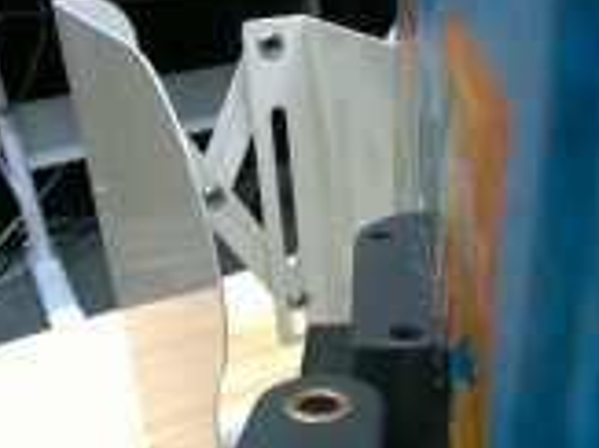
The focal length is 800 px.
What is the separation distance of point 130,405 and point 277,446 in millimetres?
297

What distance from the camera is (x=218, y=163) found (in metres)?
0.311

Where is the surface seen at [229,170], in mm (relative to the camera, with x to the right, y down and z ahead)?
(-25, -20, 312)

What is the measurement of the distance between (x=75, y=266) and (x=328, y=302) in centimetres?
171.9

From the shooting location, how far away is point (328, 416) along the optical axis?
78mm

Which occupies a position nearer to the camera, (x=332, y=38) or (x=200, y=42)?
(x=332, y=38)

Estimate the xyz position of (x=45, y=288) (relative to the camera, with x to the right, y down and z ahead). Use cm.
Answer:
(-53.2, 14.1, 177.4)

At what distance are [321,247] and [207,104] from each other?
1.540 m

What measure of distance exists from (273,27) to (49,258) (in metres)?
1.624

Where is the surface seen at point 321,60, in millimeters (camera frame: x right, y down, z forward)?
(9, -58, 294)

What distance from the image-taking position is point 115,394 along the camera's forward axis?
364mm

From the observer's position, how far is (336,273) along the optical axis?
330mm

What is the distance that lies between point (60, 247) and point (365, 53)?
1890 millimetres

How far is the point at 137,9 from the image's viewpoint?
1846 millimetres

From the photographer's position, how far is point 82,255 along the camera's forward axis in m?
2.029

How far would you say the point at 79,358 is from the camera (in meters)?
0.395

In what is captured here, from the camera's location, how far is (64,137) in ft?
5.741

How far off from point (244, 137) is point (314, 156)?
27 mm

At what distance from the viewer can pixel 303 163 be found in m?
0.317
